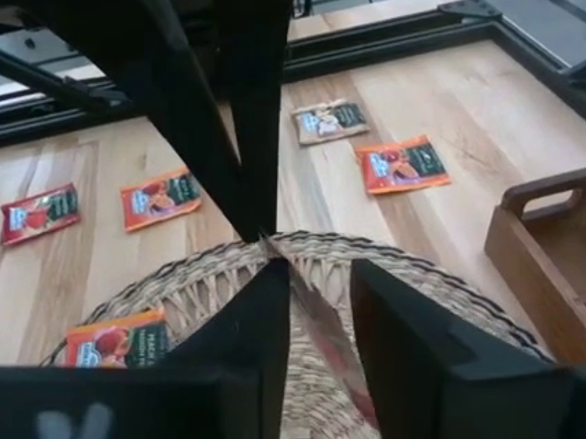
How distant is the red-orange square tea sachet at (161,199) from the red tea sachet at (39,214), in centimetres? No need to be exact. 13 centimetres
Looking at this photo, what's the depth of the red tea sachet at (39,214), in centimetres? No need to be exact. 45 centimetres
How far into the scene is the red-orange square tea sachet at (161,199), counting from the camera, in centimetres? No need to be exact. 44 centimetres
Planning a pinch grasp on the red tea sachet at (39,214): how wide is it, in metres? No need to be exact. 0.07 metres
